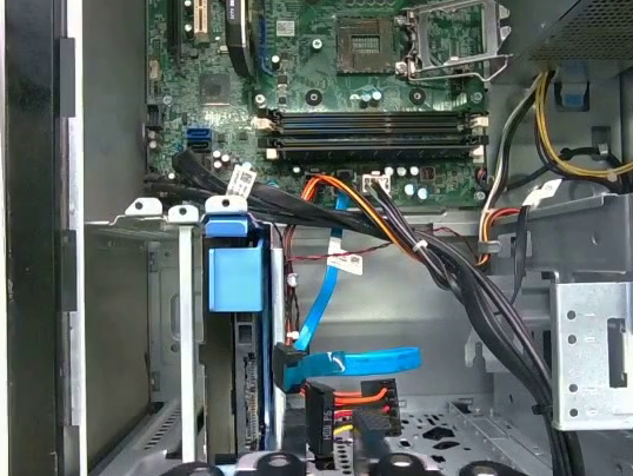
[INFO] 3D dist the bright blue carrier located at x=235, y=281 to the point at x=257, y=121: 159 millimetres
[INFO] the bright blue carrier located at x=235, y=281 distance from lens: 188 millimetres
[INFO] the point at x=72, y=75 ↔ the point at x=50, y=113 distance: 18 millimetres
